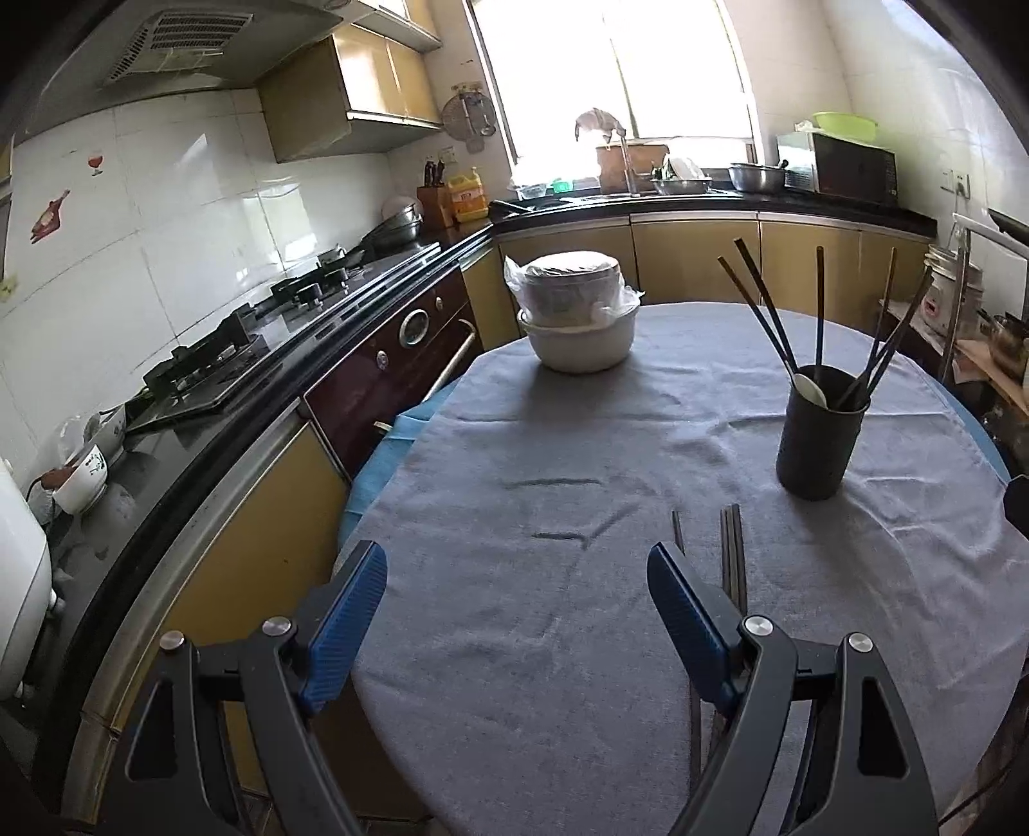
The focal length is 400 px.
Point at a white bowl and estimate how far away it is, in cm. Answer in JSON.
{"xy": [584, 349], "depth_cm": 51.6}
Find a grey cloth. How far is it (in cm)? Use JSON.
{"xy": [519, 677], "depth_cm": 24.6}
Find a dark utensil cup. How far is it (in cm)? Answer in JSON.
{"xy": [816, 445], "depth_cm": 26.2}
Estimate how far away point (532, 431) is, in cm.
47.4
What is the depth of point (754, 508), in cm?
30.6
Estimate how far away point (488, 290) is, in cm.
104.2
